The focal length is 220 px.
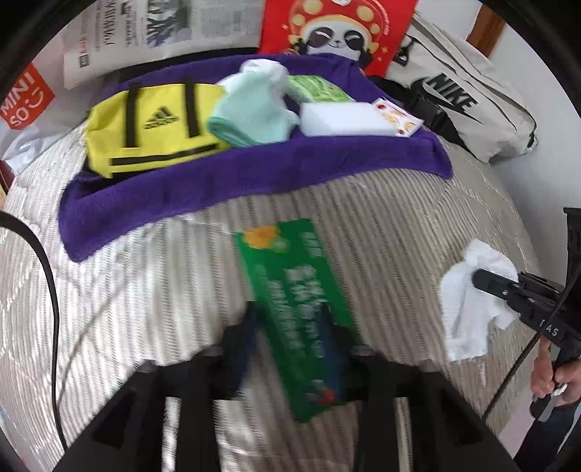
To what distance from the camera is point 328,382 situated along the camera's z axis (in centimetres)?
11.3

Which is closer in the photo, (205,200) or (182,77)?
(205,200)

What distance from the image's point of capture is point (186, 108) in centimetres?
12.6

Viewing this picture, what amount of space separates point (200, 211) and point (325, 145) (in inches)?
3.94

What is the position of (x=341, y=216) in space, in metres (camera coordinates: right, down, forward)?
(0.042, -0.027, 0.164)

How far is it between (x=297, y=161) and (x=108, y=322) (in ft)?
0.561

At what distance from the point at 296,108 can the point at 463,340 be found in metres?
0.285

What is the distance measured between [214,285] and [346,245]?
9.3 centimetres

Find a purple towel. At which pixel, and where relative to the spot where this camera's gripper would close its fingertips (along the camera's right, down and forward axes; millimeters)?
[254, 170], offset (-21, -88, 7)

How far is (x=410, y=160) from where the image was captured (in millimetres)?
193

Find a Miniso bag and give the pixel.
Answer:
[25,105]

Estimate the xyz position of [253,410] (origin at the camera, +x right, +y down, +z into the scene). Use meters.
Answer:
(-0.019, 0.090, 0.103)

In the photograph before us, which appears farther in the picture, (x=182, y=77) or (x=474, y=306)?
(x=182, y=77)

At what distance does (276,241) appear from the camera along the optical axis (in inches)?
5.80

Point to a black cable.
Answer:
(47,261)

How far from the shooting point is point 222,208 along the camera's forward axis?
15.1cm

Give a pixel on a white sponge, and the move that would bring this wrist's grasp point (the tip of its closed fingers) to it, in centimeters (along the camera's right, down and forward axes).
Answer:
[341,120], offset (4.6, -14.6, 3.0)

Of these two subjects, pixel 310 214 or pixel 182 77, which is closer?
pixel 310 214

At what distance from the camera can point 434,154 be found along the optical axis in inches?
7.61

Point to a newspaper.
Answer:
(145, 36)

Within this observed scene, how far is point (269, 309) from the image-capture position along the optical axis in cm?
12.9

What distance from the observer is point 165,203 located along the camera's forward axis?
129mm

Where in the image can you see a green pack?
(320, 89)
